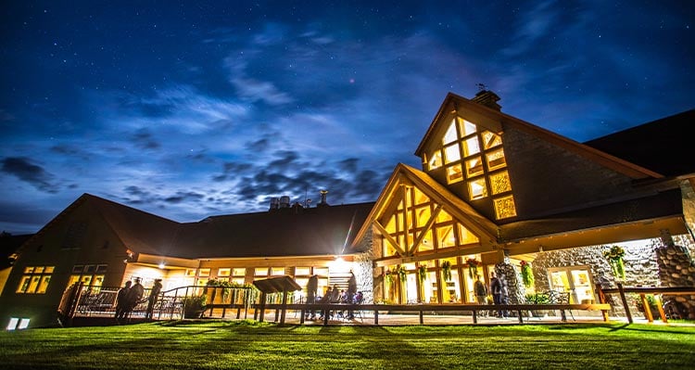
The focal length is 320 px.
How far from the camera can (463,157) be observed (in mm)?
15719

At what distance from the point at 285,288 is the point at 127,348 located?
4.30 meters

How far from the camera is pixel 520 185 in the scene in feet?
43.1

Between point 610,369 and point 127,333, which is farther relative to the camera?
point 127,333

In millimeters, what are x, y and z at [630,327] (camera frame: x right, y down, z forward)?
(6281, 3166, 7023)

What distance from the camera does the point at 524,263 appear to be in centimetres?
1185

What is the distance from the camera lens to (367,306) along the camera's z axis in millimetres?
8445

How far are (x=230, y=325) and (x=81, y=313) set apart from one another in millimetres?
7951

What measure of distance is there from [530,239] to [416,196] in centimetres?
589

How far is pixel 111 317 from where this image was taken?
11.5 m

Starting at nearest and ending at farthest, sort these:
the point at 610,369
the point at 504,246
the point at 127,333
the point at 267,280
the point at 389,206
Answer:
the point at 610,369 < the point at 127,333 < the point at 267,280 < the point at 504,246 < the point at 389,206

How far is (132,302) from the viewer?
36.8ft

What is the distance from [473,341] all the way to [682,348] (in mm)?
2769

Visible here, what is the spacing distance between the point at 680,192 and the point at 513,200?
16.4 feet

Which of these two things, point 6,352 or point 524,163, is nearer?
point 6,352

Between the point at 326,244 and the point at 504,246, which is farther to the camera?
the point at 326,244

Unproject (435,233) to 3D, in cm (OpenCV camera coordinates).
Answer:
(395, 218, 1429)

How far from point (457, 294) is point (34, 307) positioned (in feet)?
82.4

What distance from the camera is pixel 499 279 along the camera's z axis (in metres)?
11.3

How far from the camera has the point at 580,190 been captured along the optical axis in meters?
11.4

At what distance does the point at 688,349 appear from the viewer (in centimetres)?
441

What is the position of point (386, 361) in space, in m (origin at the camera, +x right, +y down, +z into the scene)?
(0.52, 2.33, 4.19)

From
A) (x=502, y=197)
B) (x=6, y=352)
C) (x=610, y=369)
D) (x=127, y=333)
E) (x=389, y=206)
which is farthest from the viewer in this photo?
(x=389, y=206)
